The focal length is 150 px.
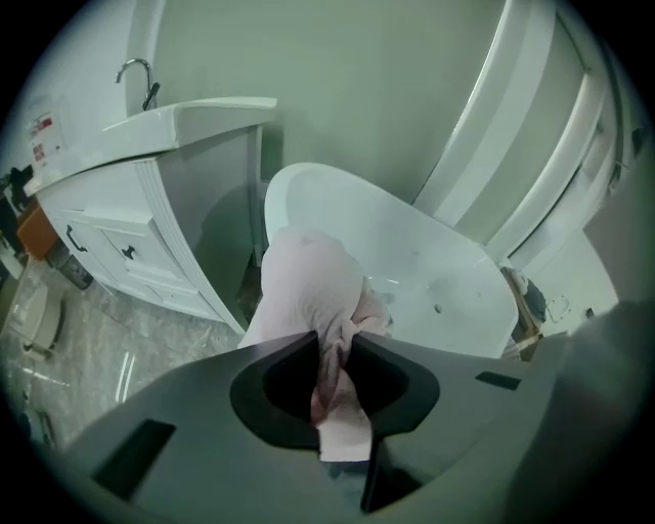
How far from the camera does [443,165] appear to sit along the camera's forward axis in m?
0.633

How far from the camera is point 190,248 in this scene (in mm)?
278

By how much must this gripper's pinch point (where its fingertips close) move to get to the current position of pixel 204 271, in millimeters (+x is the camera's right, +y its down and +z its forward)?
(-342, -18, 244)

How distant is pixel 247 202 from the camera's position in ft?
1.826

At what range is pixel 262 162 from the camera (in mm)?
651

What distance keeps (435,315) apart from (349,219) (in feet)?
2.796

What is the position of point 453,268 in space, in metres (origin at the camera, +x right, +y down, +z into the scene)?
(0.857, 0.069, 0.878)

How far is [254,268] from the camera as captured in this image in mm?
969

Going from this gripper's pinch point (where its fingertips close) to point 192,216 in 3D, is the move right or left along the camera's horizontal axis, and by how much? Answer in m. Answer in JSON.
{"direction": "left", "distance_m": 0.293}

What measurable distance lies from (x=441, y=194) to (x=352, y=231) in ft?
1.727

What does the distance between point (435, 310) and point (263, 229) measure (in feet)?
3.807

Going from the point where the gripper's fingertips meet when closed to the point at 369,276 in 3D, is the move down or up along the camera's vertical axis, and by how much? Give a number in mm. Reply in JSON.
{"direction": "down", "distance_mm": 58}

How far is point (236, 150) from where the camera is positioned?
35.6 centimetres

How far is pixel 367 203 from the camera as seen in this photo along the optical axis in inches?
24.11

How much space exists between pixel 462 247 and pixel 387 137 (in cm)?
78.0

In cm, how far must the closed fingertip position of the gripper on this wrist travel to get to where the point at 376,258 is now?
77.2

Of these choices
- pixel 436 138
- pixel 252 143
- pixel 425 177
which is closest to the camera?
pixel 252 143

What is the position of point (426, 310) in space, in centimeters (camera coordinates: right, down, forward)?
(63.8, 33.8, 87.4)

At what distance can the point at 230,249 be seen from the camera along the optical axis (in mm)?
508

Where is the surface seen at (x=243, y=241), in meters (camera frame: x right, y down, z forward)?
(-0.364, -0.076, 0.617)

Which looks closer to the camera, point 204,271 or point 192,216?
point 192,216

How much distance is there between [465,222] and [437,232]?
50.2cm

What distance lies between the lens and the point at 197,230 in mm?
289

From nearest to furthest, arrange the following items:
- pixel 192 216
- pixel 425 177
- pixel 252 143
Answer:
pixel 192 216 < pixel 252 143 < pixel 425 177

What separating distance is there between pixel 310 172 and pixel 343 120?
0.401 meters

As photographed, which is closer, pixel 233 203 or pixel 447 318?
pixel 233 203
